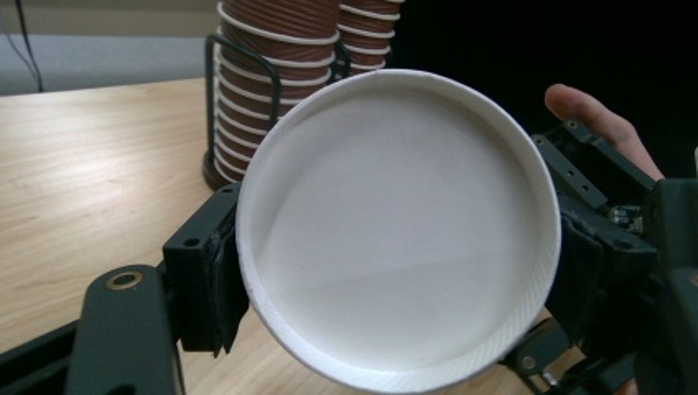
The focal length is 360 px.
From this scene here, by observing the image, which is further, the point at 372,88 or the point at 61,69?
the point at 61,69

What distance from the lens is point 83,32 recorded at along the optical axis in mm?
1275

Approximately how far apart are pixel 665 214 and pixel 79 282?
1.005 feet

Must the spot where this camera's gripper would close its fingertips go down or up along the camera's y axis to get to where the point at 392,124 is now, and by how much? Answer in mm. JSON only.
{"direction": "up", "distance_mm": 24}

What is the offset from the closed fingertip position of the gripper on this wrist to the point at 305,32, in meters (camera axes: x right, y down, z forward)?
(-0.039, -0.117, 0.125)

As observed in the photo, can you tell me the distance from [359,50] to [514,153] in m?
0.274

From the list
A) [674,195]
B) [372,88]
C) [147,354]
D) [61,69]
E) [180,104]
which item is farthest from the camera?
[61,69]

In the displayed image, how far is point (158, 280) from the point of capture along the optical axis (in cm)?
6.9

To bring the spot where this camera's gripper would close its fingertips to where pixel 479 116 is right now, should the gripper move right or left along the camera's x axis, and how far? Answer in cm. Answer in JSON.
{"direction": "right", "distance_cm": 2.0}

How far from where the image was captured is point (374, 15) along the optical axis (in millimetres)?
312

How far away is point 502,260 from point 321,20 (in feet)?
0.704

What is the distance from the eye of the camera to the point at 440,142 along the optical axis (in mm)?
86

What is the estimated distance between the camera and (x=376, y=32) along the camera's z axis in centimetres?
32.4

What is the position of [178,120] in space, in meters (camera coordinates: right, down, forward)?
(-0.186, -0.083, 0.391)

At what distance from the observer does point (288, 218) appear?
0.087 m

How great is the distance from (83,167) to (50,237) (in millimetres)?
83

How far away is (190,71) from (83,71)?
1.937 feet

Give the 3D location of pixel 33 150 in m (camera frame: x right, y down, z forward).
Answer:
(-0.264, -0.039, 0.297)

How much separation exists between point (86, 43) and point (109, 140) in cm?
158.7

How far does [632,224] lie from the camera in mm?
165

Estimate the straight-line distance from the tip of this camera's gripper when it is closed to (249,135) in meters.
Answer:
0.193

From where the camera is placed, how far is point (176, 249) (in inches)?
2.77

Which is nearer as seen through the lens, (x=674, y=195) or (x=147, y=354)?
(x=147, y=354)

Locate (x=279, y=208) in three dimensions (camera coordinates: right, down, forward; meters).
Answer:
(-0.016, 0.003, 0.086)

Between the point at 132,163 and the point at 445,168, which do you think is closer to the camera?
the point at 445,168

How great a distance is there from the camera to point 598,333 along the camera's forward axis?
0.252ft

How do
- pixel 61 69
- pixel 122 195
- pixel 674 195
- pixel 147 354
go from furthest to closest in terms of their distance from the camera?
1. pixel 61 69
2. pixel 122 195
3. pixel 674 195
4. pixel 147 354
